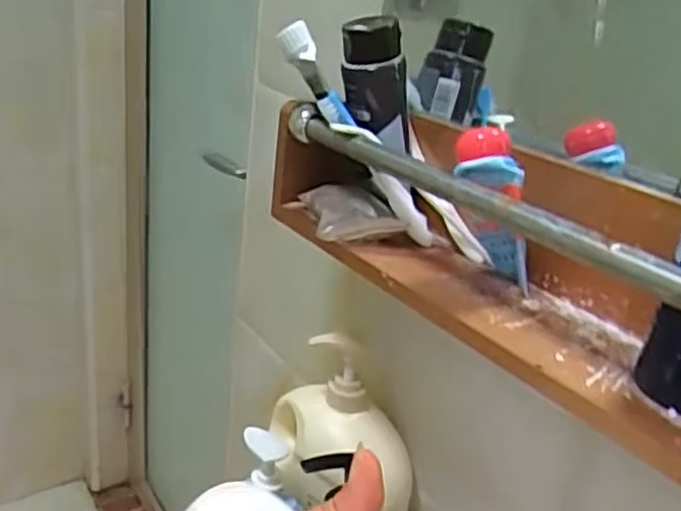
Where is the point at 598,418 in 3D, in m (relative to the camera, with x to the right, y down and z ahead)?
(0.128, 0.082, 0.362)

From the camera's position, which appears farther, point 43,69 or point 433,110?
point 43,69

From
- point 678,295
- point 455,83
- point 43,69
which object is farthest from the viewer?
point 43,69

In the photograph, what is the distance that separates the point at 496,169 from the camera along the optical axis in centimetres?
44.2

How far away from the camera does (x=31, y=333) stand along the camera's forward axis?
1.539 m

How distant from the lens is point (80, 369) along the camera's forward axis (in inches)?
62.03

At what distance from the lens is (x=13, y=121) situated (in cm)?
144.8

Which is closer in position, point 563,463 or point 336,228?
point 336,228

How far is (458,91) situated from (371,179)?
10.0 cm

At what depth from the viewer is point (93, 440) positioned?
5.205ft

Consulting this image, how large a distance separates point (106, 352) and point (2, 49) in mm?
693

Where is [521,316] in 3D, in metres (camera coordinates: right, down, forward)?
(0.111, 0.038, 0.447)

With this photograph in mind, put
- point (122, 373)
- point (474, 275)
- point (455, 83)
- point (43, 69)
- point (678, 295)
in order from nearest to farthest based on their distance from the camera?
point (678, 295), point (474, 275), point (455, 83), point (43, 69), point (122, 373)

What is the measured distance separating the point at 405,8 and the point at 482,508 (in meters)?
1.468

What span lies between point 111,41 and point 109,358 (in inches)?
27.86

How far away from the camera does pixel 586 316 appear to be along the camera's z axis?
45.5 cm

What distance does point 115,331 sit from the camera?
1588mm

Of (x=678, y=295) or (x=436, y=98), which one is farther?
(x=436, y=98)

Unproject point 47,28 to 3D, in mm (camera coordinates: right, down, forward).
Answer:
(-594, -457, 1370)

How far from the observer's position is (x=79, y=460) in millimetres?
1576

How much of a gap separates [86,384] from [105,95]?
0.665 m

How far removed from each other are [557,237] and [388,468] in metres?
0.328

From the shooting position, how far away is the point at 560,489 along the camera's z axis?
1.914 ft
